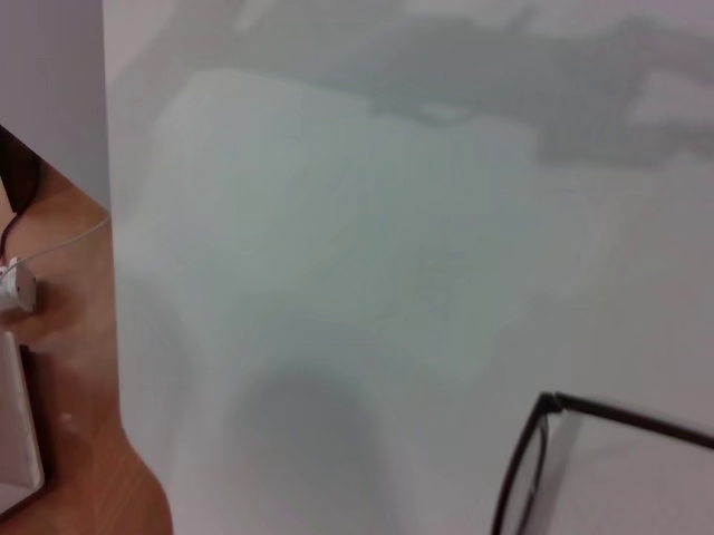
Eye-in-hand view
Give me the direct distance from the spot at 638,159 to the spot at 588,342. [m] Just the number.
0.090
So how far away from us is the spot at 369,136 in this picture in m? Just the number.
0.359
I'm wondering how far the spot at 29,113 is from the spot at 18,156. [m] Just the number.
0.898
How far does the spot at 18,156 lie from the point of view of this shot in m? Just the number.
1.374
I'm trying to figure out if the spot at 298,431 or the spot at 29,113 is closer to the camera. Which?
spot at 298,431
The spot at 369,136 and the spot at 298,431: distance in m? Just the number.
0.158
